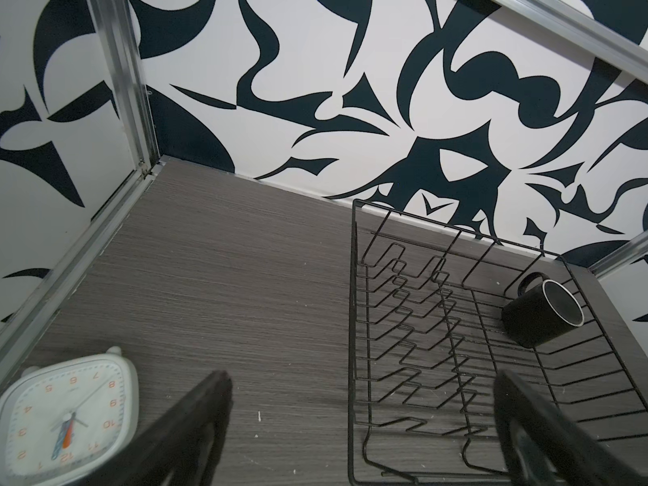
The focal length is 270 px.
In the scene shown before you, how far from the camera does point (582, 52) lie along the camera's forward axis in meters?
0.373

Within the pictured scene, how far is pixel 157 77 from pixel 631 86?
31.98 inches

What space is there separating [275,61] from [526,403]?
1.647 feet

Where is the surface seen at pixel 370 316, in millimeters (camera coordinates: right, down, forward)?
(80, 114, 451)

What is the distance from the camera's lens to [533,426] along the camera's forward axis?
68 mm

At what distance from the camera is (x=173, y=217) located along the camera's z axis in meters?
0.476

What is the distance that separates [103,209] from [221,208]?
0.194 metres

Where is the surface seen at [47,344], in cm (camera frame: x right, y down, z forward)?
(-29.7, 10.3, 34.2)

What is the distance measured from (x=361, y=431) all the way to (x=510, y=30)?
579mm

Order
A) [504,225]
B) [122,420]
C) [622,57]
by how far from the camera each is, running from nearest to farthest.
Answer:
1. [122,420]
2. [622,57]
3. [504,225]

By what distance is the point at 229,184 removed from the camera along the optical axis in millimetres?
549

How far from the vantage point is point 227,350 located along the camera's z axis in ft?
1.241

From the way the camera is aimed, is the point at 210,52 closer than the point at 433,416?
No

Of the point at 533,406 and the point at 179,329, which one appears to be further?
the point at 179,329

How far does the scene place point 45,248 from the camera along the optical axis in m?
0.426

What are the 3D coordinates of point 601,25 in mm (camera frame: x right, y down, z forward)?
(402, -295, 331)

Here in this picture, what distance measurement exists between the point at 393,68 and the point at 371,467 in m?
0.536

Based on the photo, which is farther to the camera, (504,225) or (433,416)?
(504,225)

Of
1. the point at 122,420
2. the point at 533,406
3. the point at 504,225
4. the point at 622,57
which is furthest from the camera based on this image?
the point at 504,225

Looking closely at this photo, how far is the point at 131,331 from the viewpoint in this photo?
367 mm

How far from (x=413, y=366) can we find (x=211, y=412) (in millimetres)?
394

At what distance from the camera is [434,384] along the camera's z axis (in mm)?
407

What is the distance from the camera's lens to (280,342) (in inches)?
15.66
